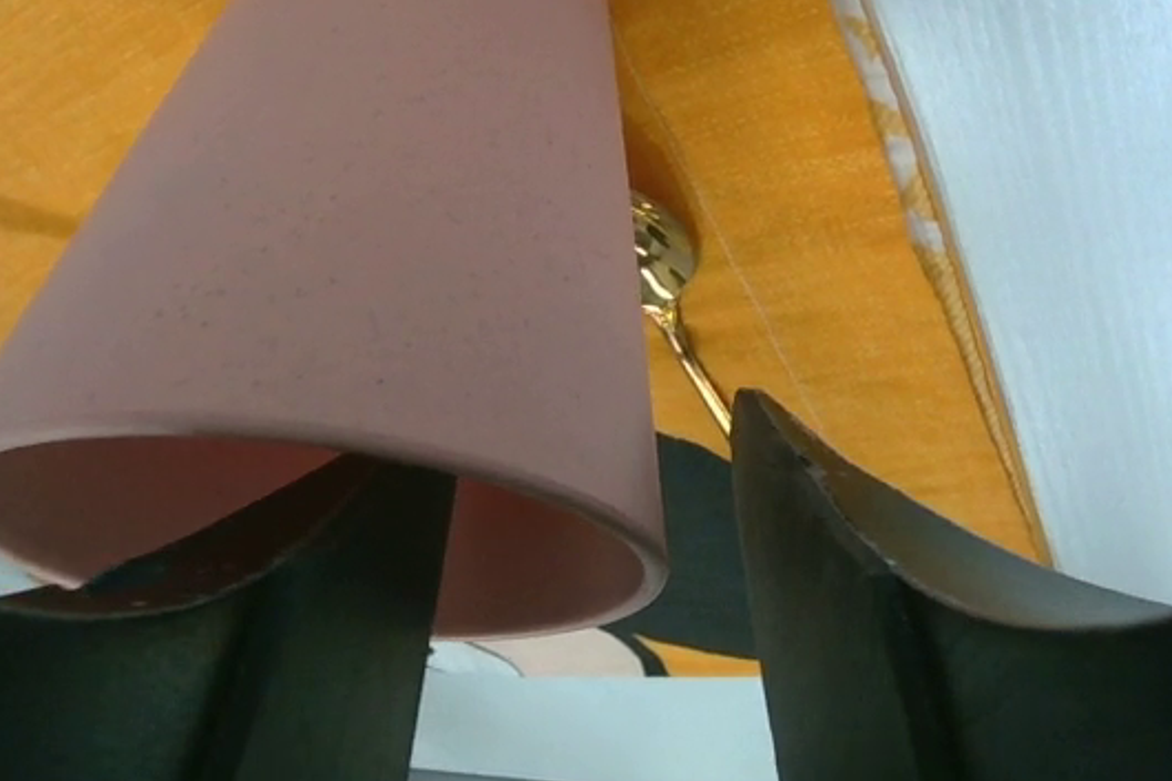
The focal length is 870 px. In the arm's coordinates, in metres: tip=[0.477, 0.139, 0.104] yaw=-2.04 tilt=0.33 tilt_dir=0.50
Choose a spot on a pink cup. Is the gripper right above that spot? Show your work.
Pink cup: pixel (352, 228)
Where the gripper would land: (686, 159)
Offset right in the image ≈ -0.018 m
Offset up in the image ≈ 0.054 m (as if seen from straight overhead; perspective puts the point's pixel below the landing spot)
Image right, in the arm's axes = (cos(yaw), sin(yaw)) = (cos(-2.04), sin(-2.04)) = (-0.452, -0.892)
Image up, in the arm's axes = (-sin(yaw), cos(yaw)) = (0.892, -0.452)
Move = offset right × image right + offset up × image up = -0.018 × (-0.452, -0.892) + 0.054 × (0.892, -0.452) = (0.056, -0.008) m
Target = tip + move = (0.477, 0.139) + (0.056, -0.008) = (0.533, 0.131) m
Length of the move = √(0.056² + (-0.008)²) = 0.057 m
Lined up (within 0.02 m)? 0.057 ≥ 0.02, so no
